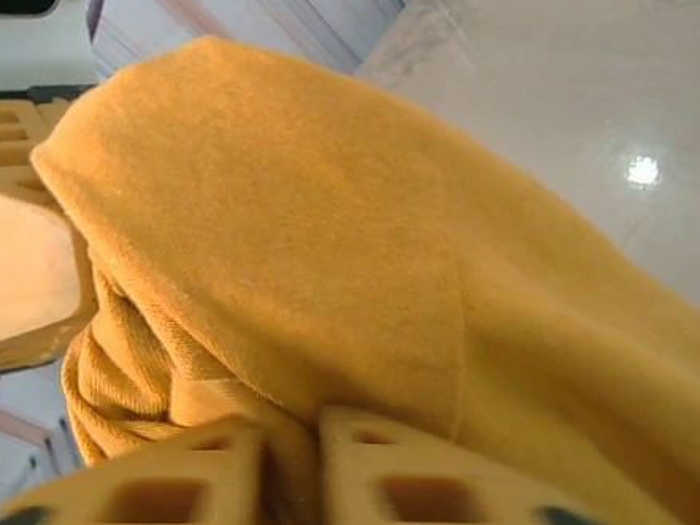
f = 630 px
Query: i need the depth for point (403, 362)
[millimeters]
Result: Approximately 84 mm
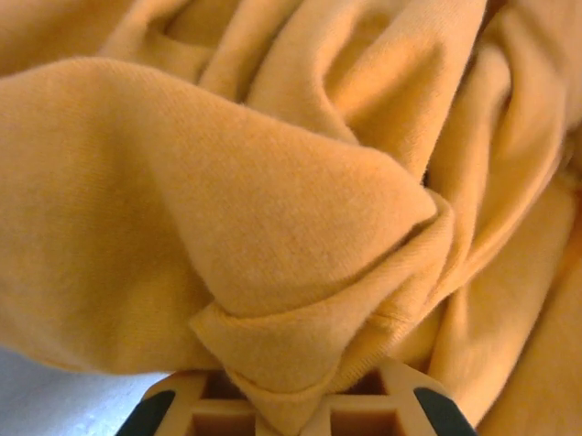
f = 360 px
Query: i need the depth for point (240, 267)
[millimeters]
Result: Approximately 58 mm
